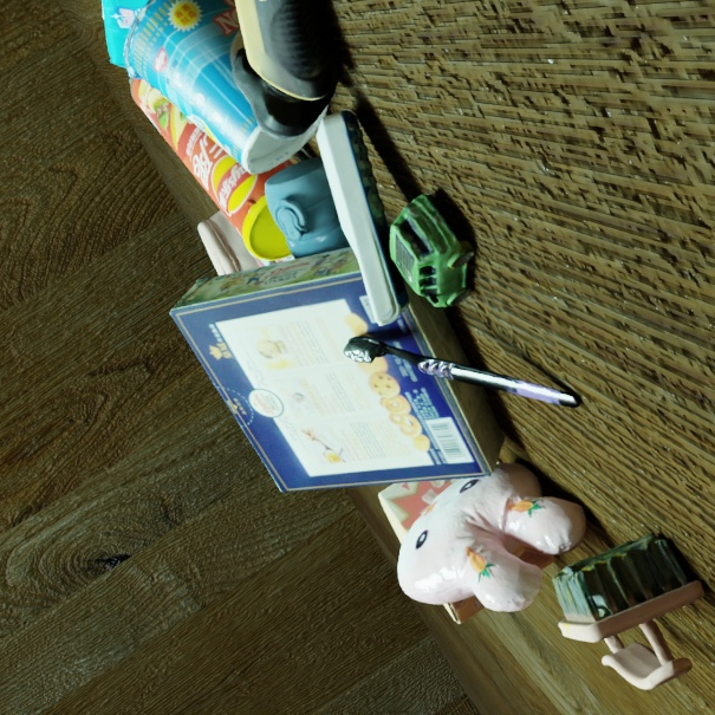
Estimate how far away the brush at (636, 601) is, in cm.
60.8
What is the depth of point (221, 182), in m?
0.851
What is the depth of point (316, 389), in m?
0.739
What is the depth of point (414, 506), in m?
0.810
